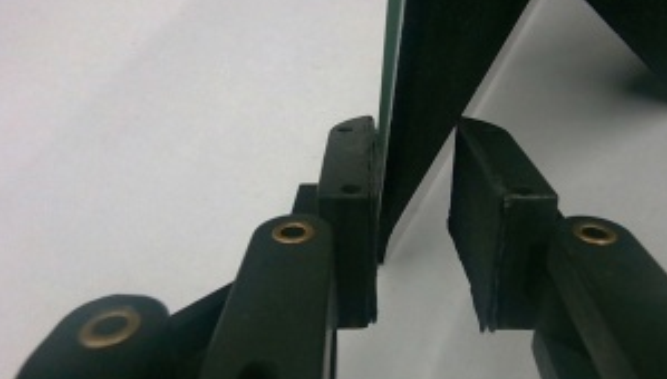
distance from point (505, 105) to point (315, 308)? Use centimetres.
13.8
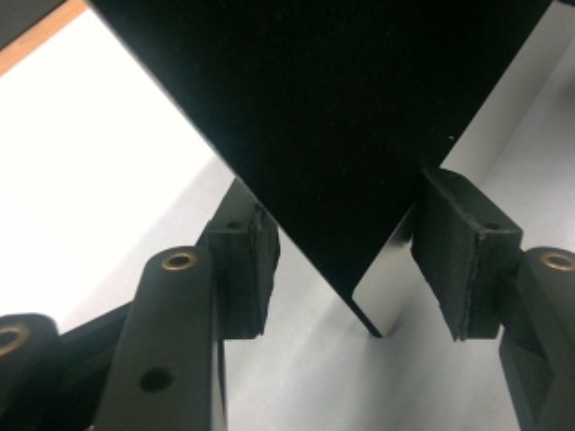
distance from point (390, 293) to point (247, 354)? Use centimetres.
5.4
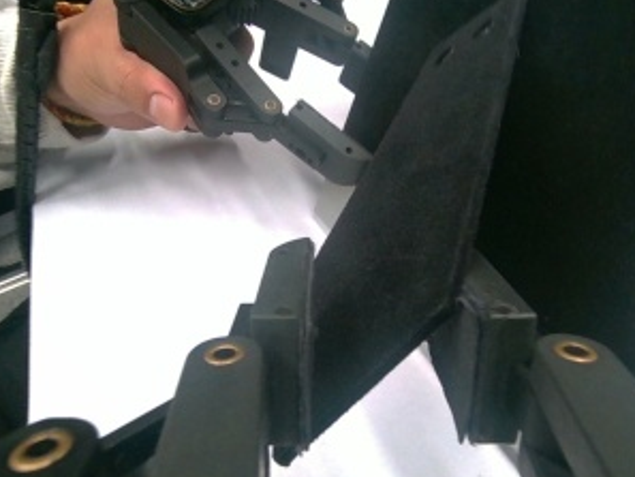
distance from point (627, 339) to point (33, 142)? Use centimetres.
27.3
